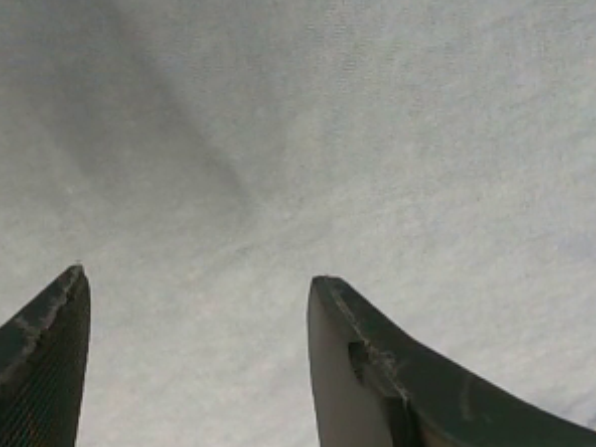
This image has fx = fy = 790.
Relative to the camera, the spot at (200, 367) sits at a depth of 20.5 cm.
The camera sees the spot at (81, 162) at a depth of 15.8 cm.
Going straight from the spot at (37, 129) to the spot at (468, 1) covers 8.6 cm.
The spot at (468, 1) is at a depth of 14.7 cm.
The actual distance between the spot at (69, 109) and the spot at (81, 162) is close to 1.3 cm.
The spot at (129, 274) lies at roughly 18.1 cm from the camera.
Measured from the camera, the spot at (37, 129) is 15.2 cm away.
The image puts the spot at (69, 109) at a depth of 15.0 cm.
